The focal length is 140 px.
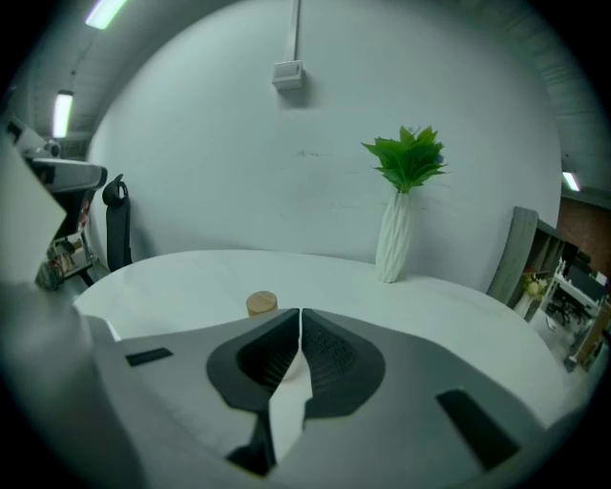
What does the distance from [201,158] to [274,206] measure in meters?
0.359

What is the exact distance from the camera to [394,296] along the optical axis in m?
0.280

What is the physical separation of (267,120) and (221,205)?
33.2 cm

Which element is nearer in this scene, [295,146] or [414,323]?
[414,323]

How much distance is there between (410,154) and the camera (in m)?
0.202

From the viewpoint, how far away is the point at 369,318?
23.8 centimetres

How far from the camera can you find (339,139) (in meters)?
0.357

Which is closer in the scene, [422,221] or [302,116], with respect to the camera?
[302,116]

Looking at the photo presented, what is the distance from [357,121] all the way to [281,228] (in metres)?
0.405

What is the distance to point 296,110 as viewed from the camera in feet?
1.129

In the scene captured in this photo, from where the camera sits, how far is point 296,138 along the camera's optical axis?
14.75 inches

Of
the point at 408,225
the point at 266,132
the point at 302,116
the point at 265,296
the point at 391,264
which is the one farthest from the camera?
the point at 266,132

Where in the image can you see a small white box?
[288, 73]

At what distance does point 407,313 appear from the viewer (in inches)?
9.22

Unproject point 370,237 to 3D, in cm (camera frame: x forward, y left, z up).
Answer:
(43.3, -20.7, 1.4)

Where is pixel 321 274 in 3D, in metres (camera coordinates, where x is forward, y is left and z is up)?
(0.379, -0.042, -0.088)

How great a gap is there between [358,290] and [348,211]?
9.11 inches

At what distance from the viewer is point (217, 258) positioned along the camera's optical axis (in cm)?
44.3
